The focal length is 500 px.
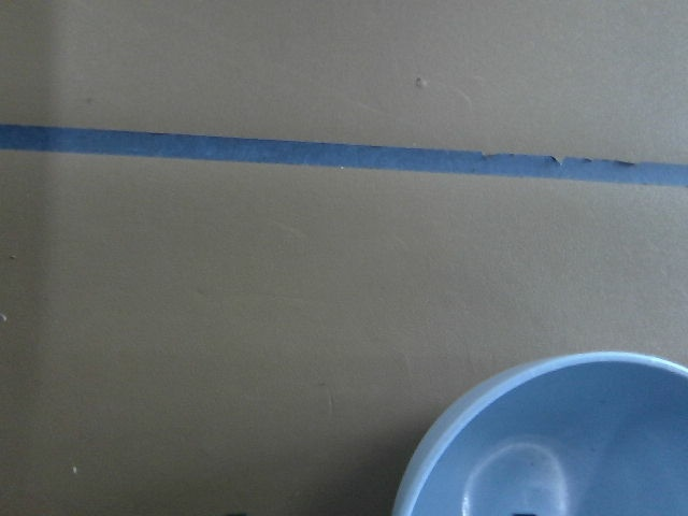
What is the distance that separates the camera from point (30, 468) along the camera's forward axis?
0.18 m

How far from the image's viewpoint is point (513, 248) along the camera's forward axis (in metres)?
0.21

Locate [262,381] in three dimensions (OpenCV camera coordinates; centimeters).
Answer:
(-3.2, 4.7, 19.4)

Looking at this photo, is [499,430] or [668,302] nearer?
[499,430]

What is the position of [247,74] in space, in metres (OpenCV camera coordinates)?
(-0.039, -0.075, 0.201)

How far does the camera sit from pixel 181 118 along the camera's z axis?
0.647ft

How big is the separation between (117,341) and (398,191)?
12.4 centimetres

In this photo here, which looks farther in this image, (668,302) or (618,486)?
(668,302)

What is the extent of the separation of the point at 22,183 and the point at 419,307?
16.1cm

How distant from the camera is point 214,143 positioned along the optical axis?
7.80 inches

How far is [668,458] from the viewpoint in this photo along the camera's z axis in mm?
184

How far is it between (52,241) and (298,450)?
0.405ft

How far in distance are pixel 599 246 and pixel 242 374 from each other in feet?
0.51

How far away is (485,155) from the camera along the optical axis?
0.683ft

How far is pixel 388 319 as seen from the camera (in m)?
0.20

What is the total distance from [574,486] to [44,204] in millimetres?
231

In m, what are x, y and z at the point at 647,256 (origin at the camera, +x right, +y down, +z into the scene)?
(0.129, -0.002, 0.212)

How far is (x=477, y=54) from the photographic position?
21.1 centimetres

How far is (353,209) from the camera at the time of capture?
0.20 m

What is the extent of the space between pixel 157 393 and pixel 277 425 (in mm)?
47
